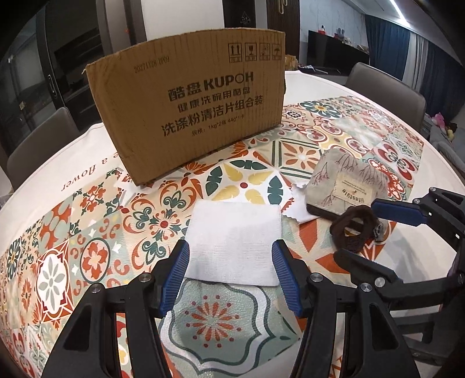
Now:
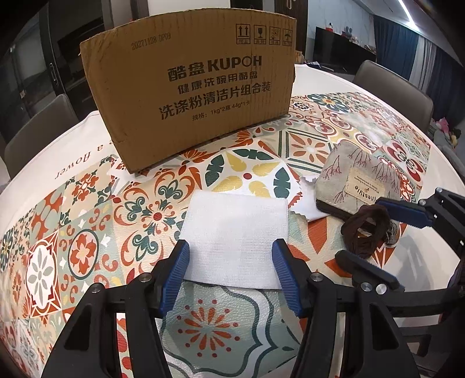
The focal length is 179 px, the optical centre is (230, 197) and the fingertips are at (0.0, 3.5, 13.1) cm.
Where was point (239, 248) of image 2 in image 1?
[237, 249]
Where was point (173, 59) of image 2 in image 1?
[172, 80]
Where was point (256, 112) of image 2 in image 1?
[250, 125]
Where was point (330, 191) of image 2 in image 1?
[319, 196]
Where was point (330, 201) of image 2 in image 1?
[319, 205]
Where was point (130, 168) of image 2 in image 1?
[137, 180]
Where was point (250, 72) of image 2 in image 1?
[243, 88]
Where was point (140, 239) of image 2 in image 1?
[149, 245]
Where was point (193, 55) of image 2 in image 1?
[190, 76]
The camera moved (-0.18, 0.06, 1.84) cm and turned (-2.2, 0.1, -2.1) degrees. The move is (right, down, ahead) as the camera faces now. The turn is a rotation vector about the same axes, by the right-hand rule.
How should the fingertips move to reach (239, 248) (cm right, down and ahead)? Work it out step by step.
Same point in image 1: (237, 249)
Lens distortion: small
Corrected for the turn = (237, 249) rotated by (2.2, -0.1, 2.1) degrees = (235, 242)
Parallax in y = 242 - 248 = -6 px, too small to triangulate
Depth ≈ 12.3 cm
Right of the camera = (x - centre x) · depth / focal length = (239 - 230) · 12.3 / 179 = 0.6 cm
Down from the camera = (y - centre y) · depth / focal length = (248 - 197) · 12.3 / 179 = 3.5 cm
From the fingertips = (right, down, depth) - fingertips = (0.6, 3.5, 12.3) - (0.0, 3.5, 13.1) = (0.6, 0.0, -0.8) cm
Between the fingers? yes
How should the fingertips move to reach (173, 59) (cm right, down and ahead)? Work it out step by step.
Same point in image 1: (172, 80)
Lens distortion: too large to triangulate
Depth ≈ 11.1 cm
Right of the camera ≈ -4.7 cm
Down from the camera ≈ -11.6 cm
From the fingertips = (right, down, depth) - fingertips = (-4.7, -11.6, 11.1) - (0.0, 3.5, 13.1) = (-4.7, -15.1, -2.0) cm
Between the fingers? no
